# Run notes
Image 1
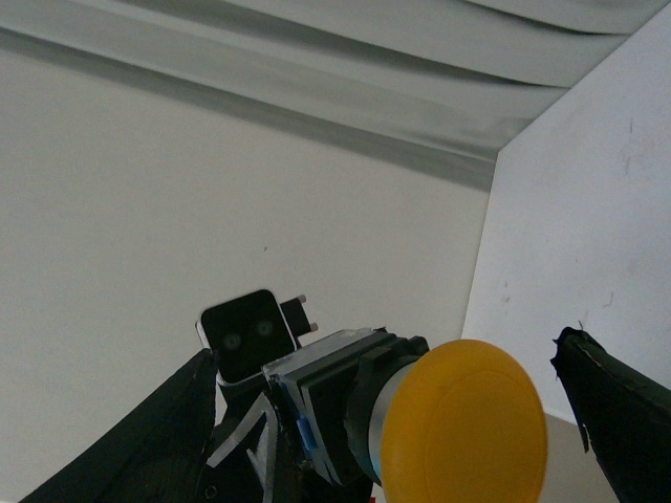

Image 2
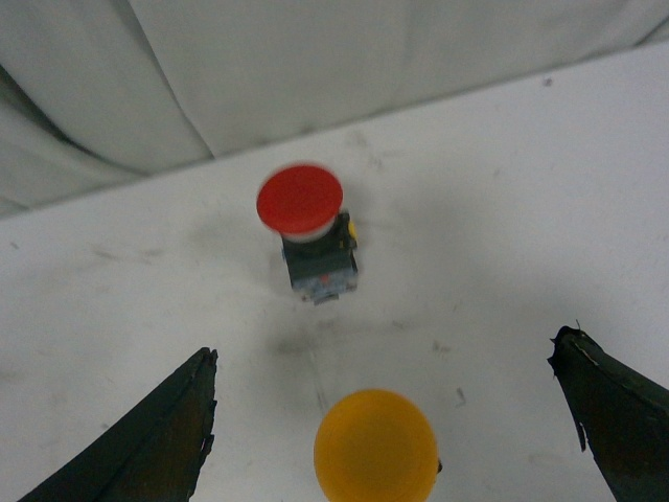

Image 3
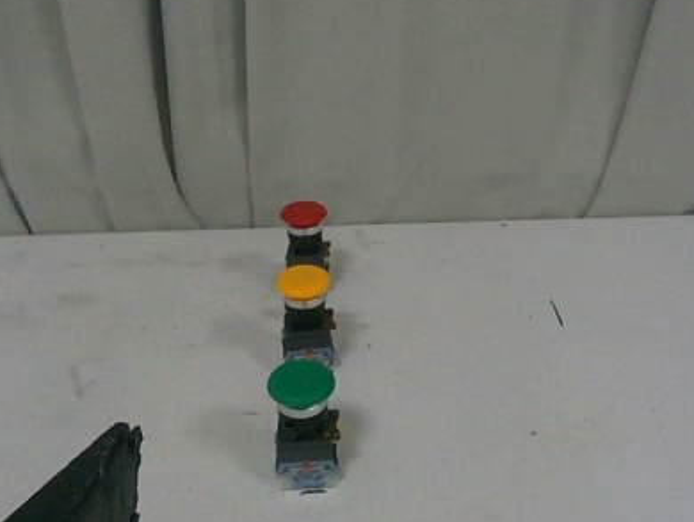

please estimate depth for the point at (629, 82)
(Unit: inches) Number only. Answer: 24.5
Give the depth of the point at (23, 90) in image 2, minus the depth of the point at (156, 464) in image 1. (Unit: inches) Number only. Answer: 5.3
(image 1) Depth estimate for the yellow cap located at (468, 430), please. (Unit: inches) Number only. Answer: 2.9
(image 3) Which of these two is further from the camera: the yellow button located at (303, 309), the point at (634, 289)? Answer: point at (634, 289)
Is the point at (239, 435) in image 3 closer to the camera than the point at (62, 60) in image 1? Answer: yes
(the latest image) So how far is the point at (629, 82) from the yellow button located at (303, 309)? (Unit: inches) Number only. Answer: 14.3
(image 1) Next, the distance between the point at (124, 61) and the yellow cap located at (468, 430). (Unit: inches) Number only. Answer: 32.8
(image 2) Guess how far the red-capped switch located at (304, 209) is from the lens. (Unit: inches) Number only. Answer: 6.9
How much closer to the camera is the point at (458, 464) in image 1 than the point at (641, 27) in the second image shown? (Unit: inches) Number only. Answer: 8.4
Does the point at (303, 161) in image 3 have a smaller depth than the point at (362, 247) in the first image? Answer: yes
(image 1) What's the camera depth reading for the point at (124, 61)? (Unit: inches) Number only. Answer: 28.0
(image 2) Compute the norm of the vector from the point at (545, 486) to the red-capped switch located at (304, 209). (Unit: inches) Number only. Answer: 6.2
